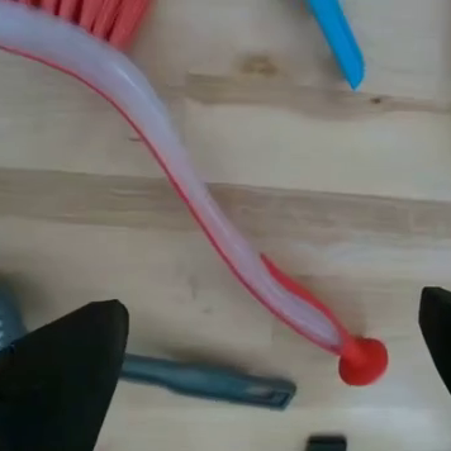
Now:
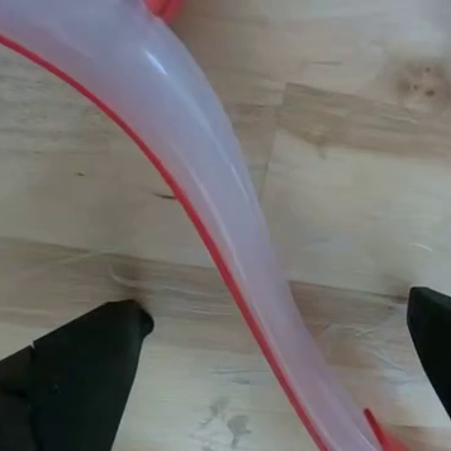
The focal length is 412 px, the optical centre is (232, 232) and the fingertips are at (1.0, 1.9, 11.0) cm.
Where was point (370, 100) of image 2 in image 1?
[231, 78]
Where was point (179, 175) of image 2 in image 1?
[143, 130]
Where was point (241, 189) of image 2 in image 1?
[173, 136]
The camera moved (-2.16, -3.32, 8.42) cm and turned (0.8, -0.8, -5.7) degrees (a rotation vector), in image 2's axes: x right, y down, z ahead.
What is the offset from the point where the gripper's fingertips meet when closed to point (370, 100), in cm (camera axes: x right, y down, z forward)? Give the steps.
Same point in image 1: (231, 78)
Lens distortion: small
With the camera's turn undone = (231, 78) rotated by (-0.8, 0.8, 5.7) degrees = (252, 85)
Shift in x = 252 - 370 = -118 px
Pixels from centre = 252 - 232 = 20 px
Depth = (focal length * move right - pixels from centre * move ahead) / shift = (412 * (-2.16) - 20 * 8.42) / (-118) = (-889.92 - 168.4) / (-118) = -1058.32 / (-118) = 9.0 cm
Right of the camera = (x - centre x) * depth / focal length = (370 - 232) * 9.0 / 412 = 3.0 cm
Down from the camera = (y - centre y) * depth / focal length = (100 - 232) * 9.0 / 412 = -2.9 cm
From the fingertips = (right, down, depth) - fingertips = (3.0, -2.9, 9.0) - (1.0, 1.9, 11.0) = (2.0, -4.8, -2.0) cm
Between the fingers? no
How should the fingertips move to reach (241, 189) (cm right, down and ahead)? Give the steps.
Same point in image 1: (173, 136)
Lens distortion: small
With the camera's turn undone = (173, 136) rotated by (-0.8, 0.8, 5.7) degrees = (189, 137)
Shift in x = 189 - 241 = -52 px
Pixels from centre = 189 - 232 = -43 px
Depth = (focal length * move right - pixels from centre * move ahead) / shift = (412 * (-2.16) - (-43) * 8.42) / (-52) = (-889.92 - (-362.06)) / (-52) = -527.86 / (-52) = 10.2 cm
Right of the camera = (x - centre x) * depth / focal length = (241 - 232) * 10.2 / 412 = 0.2 cm
Down from the camera = (y - centre y) * depth / focal length = (189 - 232) * 10.2 / 412 = -1.1 cm
From the fingertips = (right, down, depth) - fingertips = (0.2, -1.1, 10.2) - (1.0, 1.9, 11.0) = (-0.8, -3.0, -0.8) cm
Between the fingers? no
